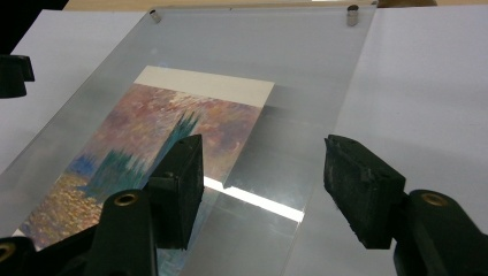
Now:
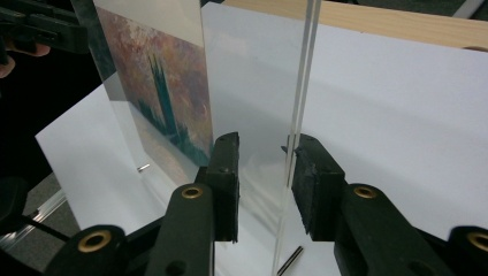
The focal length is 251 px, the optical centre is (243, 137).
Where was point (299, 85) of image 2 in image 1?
moved
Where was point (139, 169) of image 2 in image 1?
out of view
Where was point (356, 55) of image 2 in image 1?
[229, 54]
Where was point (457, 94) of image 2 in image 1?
[387, 99]
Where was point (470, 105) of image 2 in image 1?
[410, 117]
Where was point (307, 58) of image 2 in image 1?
moved
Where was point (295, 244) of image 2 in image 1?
out of view
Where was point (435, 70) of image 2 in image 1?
[346, 56]
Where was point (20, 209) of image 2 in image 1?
out of view
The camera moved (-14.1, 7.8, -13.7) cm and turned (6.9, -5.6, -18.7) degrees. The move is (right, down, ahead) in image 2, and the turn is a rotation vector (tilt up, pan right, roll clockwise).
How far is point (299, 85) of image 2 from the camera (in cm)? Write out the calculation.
Same point in image 1: it moved, so can't triangulate
Depth by eye ≈ 6.8 cm
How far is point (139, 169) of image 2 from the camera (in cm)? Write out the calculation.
Same point in image 1: out of view, so can't triangulate
Depth by eye ≈ 34.2 cm
